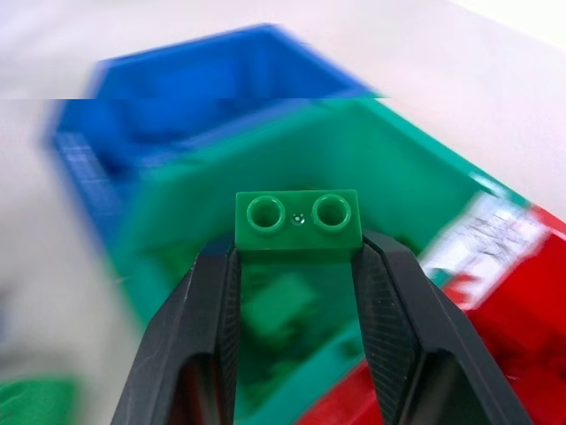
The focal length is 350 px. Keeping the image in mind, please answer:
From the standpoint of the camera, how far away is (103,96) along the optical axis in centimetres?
23.6

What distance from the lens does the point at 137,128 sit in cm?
26.3

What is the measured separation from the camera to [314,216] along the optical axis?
86mm

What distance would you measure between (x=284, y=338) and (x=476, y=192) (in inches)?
4.65

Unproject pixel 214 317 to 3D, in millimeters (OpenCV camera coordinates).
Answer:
(-11, 19, 61)

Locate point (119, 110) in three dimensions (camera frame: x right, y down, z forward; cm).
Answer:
(-11.3, -7.2, 24.7)

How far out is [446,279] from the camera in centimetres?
13.4

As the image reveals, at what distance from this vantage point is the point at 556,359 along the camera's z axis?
0.502ft

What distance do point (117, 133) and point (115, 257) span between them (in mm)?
122

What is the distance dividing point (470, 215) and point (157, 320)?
14.2 centimetres

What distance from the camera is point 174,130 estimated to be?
0.936 ft

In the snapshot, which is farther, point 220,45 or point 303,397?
point 220,45

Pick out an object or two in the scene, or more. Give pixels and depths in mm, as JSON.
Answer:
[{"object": "small green block", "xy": [299, 219], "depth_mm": 89}]

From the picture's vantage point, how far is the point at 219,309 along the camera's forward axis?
0.206 ft

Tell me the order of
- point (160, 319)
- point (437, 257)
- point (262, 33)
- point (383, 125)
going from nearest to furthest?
point (160, 319) → point (437, 257) → point (383, 125) → point (262, 33)

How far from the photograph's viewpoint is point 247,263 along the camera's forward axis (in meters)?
0.094

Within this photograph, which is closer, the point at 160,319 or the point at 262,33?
the point at 160,319

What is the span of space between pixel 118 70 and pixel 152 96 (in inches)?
1.21
